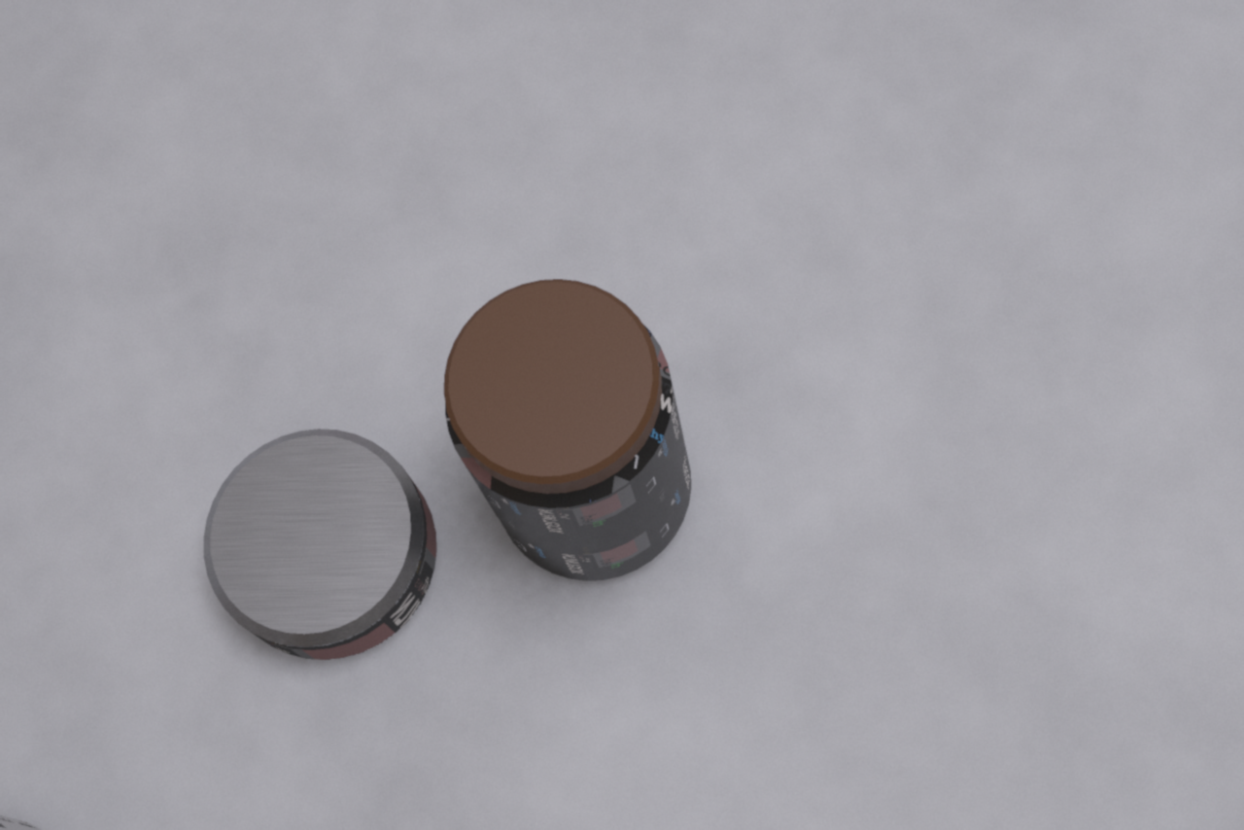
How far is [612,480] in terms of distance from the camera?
59.5 centimetres

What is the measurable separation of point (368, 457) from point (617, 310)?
5.66 inches

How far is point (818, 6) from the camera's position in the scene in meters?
0.772

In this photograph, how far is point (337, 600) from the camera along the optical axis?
0.674m

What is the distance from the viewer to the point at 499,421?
58.7 cm

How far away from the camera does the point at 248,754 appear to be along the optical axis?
0.695m

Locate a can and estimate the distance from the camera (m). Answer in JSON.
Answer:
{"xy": [320, 544], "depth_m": 0.681}

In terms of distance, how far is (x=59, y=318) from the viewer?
2.494 ft

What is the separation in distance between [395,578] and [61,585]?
0.147 meters

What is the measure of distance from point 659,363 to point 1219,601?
238 mm

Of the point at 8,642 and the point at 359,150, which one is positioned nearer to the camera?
the point at 8,642

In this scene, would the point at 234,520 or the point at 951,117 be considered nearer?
the point at 234,520

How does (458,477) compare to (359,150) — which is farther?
(359,150)

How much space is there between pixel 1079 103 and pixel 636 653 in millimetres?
290

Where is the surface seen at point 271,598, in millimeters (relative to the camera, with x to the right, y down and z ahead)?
(-131, 68, 677)

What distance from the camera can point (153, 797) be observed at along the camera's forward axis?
0.693 meters

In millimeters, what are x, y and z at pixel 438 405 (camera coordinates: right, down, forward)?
(-74, -4, 732)

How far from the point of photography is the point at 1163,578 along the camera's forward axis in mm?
682
